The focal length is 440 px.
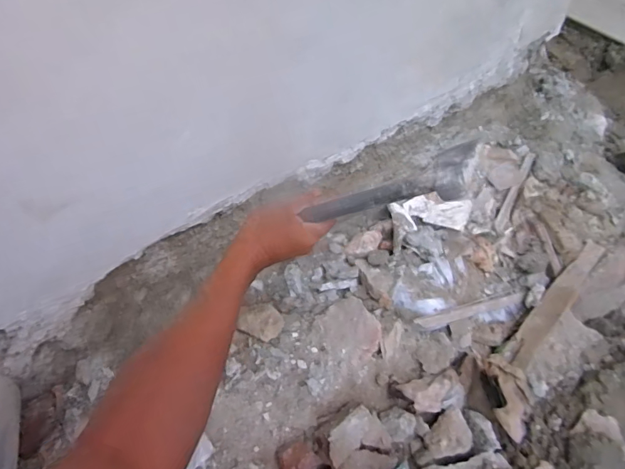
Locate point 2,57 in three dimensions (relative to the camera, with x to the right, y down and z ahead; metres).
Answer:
(-0.253, -0.145, 0.356)

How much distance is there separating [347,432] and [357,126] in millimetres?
462

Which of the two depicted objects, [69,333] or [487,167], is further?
[487,167]

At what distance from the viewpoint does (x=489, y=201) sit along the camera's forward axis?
853mm

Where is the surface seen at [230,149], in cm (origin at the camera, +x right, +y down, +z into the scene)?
(-10.6, -11.0, 56.4)

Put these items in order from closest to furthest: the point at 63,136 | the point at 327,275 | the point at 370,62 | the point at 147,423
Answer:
the point at 147,423
the point at 63,136
the point at 370,62
the point at 327,275

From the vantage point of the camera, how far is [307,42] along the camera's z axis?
522mm

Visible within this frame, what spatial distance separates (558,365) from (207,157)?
0.63 m

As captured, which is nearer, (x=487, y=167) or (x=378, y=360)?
(x=378, y=360)

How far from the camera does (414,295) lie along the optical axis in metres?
0.73

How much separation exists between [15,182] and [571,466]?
29.18 inches

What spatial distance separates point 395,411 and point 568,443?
23.7 centimetres

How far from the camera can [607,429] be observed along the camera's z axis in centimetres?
60.4

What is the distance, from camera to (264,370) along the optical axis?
68.2 centimetres

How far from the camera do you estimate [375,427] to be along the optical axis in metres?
0.64

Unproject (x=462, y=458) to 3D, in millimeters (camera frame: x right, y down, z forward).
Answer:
(215, 322, 626)

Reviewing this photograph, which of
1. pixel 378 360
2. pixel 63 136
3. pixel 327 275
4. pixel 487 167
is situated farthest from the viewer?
pixel 487 167

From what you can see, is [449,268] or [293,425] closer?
[293,425]

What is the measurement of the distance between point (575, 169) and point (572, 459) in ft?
1.89

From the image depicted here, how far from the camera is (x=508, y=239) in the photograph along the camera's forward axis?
81.1cm

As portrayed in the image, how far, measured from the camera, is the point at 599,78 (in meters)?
1.09

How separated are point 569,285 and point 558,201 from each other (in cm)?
17.0

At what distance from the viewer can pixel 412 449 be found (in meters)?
0.66
